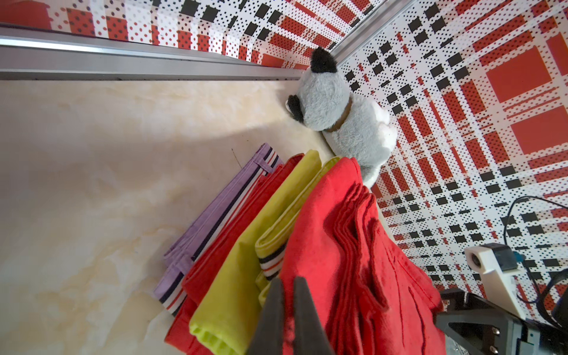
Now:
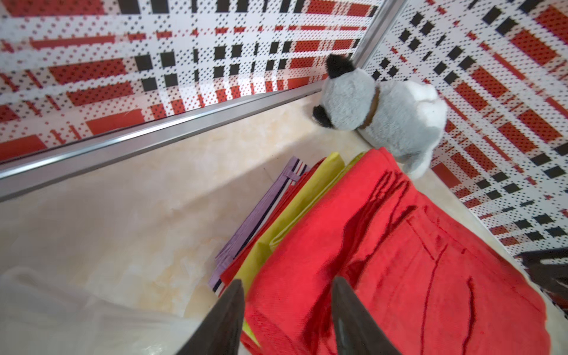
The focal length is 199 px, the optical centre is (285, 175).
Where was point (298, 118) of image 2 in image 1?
[271, 101]
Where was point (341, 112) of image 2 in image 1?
[316, 110]
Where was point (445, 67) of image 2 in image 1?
[396, 98]
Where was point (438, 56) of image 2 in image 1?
[393, 88]
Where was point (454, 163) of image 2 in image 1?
[381, 179]
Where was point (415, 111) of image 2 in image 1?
[377, 129]
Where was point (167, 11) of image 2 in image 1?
out of view
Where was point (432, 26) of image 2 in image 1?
[395, 59]
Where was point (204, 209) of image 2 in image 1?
[150, 187]
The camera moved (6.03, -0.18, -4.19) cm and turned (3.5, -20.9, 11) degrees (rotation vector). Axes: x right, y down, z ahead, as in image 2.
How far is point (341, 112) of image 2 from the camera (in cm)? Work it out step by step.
Match in image 1: (316, 110)
Lens distortion: small
Without the rotation = (316, 110) rotated by (-3.5, 20.9, -11) degrees = (383, 104)
Shift in x = 383 - 341 = 42 px
Pixels from centre = 383 - 285 = 98 px
Depth = (focal length * move right - pixels from centre * move ahead) / shift = (199 * 6.03 - 98 * (-4.19)) / 42 = (1199.97 - (-410.62)) / 42 = 1610.59 / 42 = 38.3 cm
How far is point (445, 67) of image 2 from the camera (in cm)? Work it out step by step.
Match in image 1: (396, 98)
Lens distortion: small, but non-square pixels can throw off triangulation
Depth by eye ~ 43.8 cm
